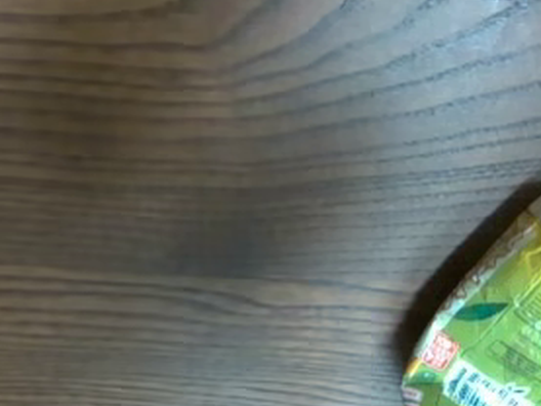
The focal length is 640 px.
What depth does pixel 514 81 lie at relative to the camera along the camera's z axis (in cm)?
25.7

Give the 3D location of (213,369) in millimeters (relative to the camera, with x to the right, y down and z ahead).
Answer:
(-27, 79, 298)

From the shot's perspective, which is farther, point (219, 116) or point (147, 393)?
point (147, 393)

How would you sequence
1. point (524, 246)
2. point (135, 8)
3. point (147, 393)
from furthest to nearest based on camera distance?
point (147, 393) > point (135, 8) > point (524, 246)

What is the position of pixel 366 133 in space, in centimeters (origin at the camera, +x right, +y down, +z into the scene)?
(4.0, -2.9, 26.6)

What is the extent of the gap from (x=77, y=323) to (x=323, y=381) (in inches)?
4.65

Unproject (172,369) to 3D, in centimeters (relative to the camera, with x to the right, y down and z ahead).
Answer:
(-4.6, 7.9, 29.9)

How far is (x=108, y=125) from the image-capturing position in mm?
273

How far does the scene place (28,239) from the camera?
287mm

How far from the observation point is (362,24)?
0.26 meters

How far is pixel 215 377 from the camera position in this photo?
0.980 feet

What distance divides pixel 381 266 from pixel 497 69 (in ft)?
0.31

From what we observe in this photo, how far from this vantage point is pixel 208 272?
0.29 m

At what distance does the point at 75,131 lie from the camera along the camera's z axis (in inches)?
10.78

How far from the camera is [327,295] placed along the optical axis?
0.28 metres

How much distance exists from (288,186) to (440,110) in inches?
2.79

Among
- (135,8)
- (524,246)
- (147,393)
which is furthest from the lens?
(147,393)

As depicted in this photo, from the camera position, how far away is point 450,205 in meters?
0.27

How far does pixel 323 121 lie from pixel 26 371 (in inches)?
7.23

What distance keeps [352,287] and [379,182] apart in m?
0.05

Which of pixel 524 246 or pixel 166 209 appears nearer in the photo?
pixel 524 246
